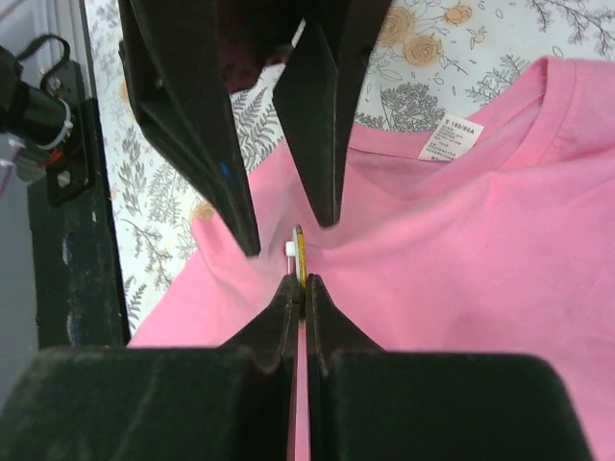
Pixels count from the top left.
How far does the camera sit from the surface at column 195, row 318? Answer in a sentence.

Measured from the camera, the surface at column 195, row 318 is 0.335 m away.

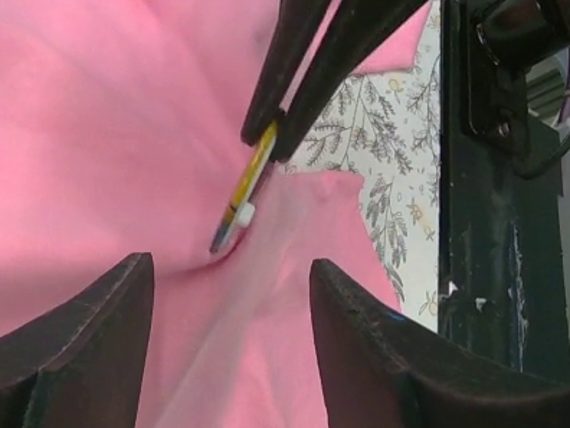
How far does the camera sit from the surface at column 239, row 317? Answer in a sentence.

Measured from the camera, the surface at column 239, row 317 is 0.293 m away.

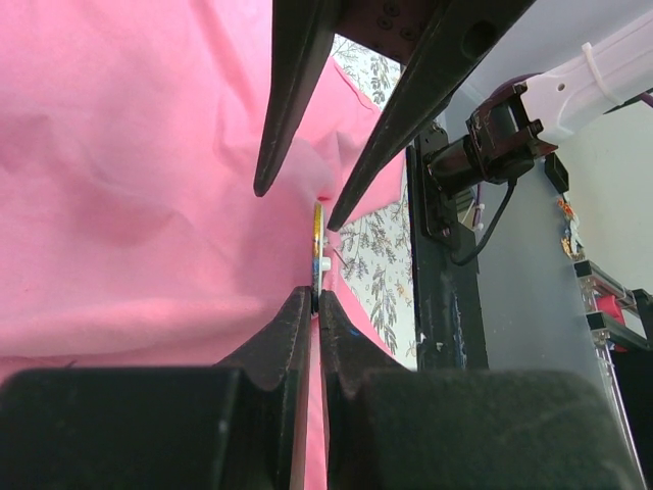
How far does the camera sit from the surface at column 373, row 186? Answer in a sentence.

Measured from the camera, the surface at column 373, row 186 is 0.429 m away.

